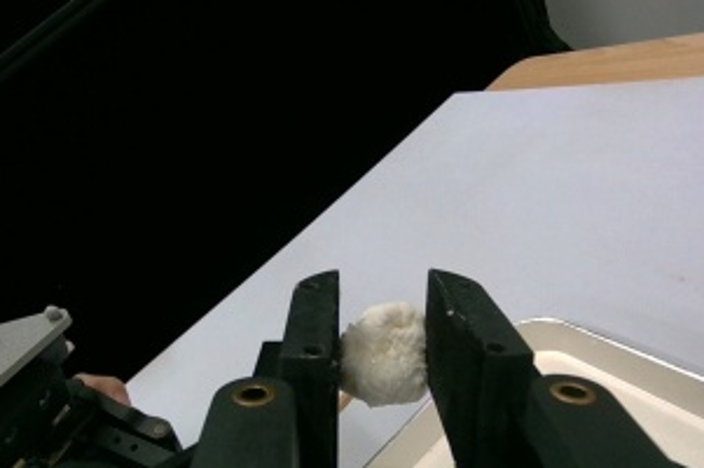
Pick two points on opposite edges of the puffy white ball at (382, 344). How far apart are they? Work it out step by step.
Real span ≈ 1.8 cm
Opposite edges: (381, 305), (385, 403)
Span in the image = sqrt((385 - 381)^2 + (403 - 305)^2) = 98 px
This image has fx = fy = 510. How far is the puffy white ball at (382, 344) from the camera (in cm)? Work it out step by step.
Distance from the camera = focal length * real span / span in the image = 510 * 1.8 / 98 = 9.4 cm
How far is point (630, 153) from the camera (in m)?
0.339
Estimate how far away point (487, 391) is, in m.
0.073
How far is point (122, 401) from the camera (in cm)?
25.4
